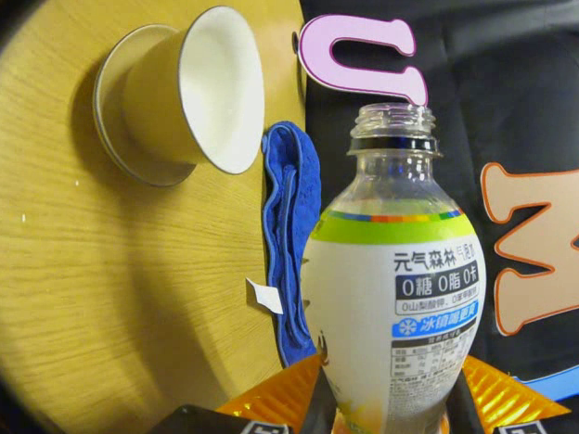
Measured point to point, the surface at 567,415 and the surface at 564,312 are 0.616 meters apart.
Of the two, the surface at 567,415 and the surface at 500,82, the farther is the surface at 500,82.
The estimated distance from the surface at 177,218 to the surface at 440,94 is 0.647 meters.
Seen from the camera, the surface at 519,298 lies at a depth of 0.436 meters.
